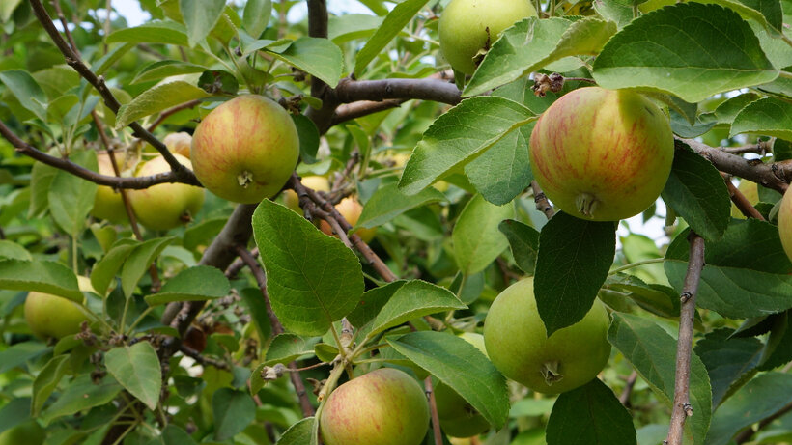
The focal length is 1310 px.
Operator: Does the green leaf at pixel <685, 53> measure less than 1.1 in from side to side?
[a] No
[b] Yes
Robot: [a] No
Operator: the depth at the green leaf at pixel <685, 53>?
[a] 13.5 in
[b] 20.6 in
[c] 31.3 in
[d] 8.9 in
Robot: [b] 20.6 in
